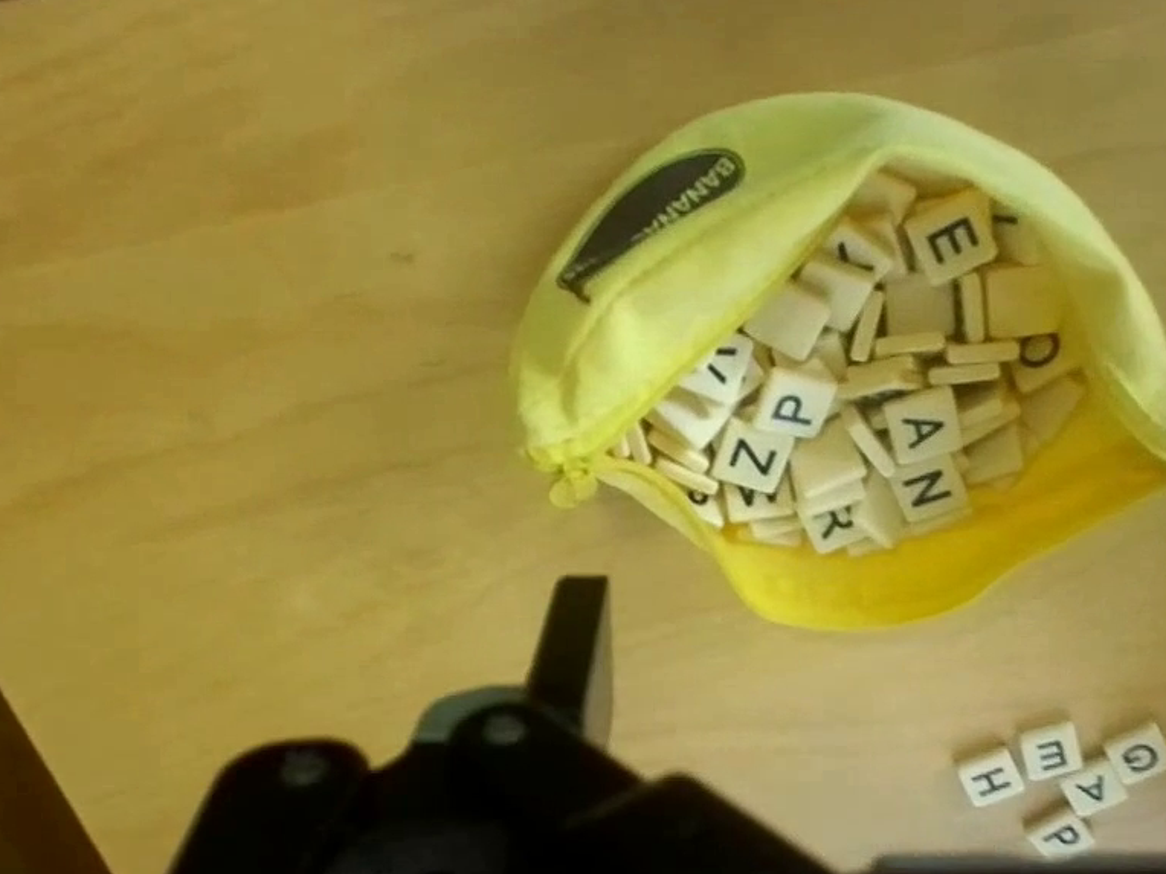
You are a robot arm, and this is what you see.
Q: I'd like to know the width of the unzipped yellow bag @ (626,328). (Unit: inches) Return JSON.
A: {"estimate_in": 5.8}
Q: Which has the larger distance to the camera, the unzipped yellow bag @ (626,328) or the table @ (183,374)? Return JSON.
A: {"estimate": "table"}
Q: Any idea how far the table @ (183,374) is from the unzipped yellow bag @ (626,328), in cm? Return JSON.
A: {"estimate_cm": 13.9}
